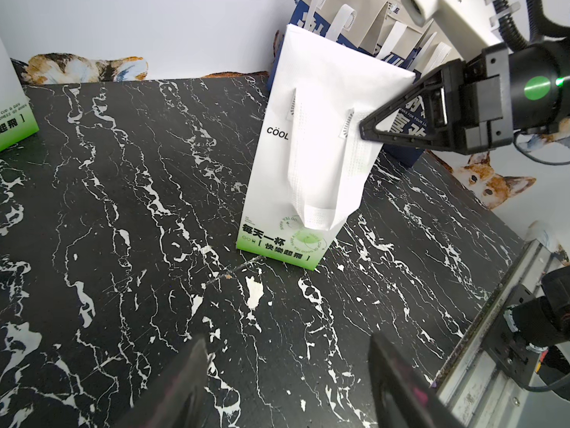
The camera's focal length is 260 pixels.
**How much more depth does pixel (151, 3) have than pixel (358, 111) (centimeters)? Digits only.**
23.8

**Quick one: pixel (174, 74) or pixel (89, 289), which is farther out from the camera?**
pixel (174, 74)

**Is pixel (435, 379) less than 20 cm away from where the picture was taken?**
no

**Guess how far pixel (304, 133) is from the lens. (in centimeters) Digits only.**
24.6

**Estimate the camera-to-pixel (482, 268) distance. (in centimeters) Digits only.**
52.0

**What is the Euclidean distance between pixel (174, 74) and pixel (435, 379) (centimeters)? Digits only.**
72.7

